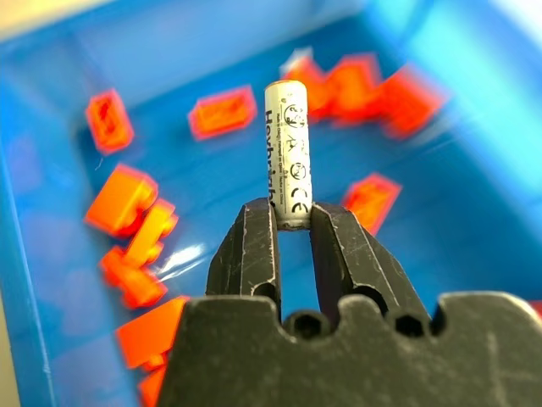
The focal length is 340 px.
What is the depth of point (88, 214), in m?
0.176
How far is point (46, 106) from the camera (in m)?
0.202
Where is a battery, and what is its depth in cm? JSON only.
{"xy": [286, 126], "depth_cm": 10.6}
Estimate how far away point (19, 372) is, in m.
0.130
